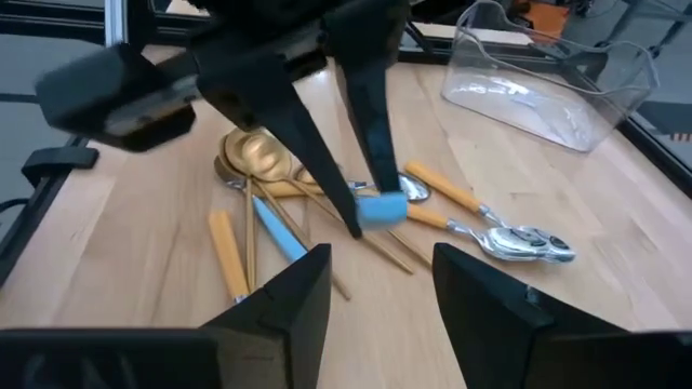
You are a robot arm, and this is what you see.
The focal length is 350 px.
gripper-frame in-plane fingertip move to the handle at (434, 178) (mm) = right by 84 and down by 64
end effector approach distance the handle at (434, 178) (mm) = 276
